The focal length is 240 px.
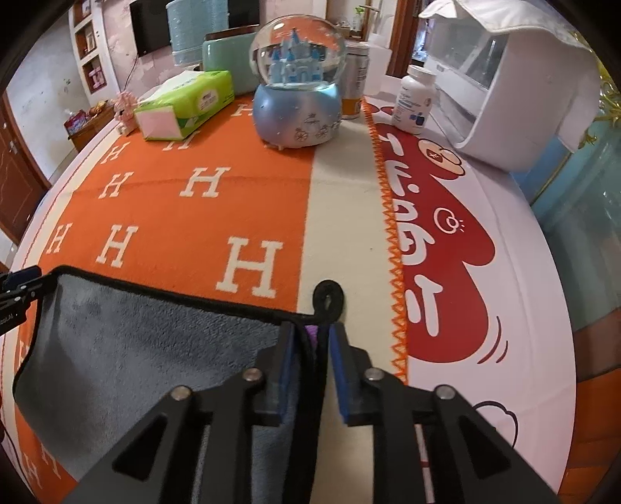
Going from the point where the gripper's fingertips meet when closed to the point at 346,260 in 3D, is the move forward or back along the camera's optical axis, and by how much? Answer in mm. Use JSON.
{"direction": "forward", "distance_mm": 22}

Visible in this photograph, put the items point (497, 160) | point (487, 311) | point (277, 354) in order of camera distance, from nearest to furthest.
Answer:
1. point (277, 354)
2. point (487, 311)
3. point (497, 160)

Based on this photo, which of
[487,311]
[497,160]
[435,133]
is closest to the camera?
[487,311]

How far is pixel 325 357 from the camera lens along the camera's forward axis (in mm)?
116

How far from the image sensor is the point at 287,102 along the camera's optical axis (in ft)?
0.53

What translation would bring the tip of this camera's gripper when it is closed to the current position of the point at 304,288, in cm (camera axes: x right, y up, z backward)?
(-0.6, 2.4, -1.1)

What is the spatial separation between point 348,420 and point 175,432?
0.177 ft

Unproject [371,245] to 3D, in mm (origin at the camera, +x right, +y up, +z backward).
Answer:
(40, 14, -157)

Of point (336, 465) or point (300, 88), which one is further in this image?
point (300, 88)

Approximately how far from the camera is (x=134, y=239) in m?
0.15

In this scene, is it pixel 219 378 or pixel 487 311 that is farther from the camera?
pixel 487 311

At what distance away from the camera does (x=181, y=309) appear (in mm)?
122

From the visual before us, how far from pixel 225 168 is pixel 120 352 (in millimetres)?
170

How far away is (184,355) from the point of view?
109 mm

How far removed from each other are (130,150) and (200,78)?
131 mm

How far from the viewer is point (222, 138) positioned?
21.7 cm

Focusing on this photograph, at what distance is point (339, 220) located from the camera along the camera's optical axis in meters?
0.17

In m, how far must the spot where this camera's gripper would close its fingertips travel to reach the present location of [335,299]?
0.02

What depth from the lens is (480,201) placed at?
194mm

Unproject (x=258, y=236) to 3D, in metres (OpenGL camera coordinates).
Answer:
(-0.036, 0.020, -0.156)

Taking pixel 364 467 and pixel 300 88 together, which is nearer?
pixel 364 467

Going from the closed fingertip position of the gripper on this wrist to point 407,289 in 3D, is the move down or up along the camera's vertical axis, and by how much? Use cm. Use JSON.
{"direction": "up", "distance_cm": 2.2}

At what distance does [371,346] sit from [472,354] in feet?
0.24

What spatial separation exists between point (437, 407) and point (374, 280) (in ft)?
0.31

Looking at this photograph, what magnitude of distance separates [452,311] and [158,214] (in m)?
0.23

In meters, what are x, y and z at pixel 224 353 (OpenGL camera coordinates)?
(-0.045, -0.045, -0.111)

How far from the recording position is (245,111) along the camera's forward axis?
25.0 cm
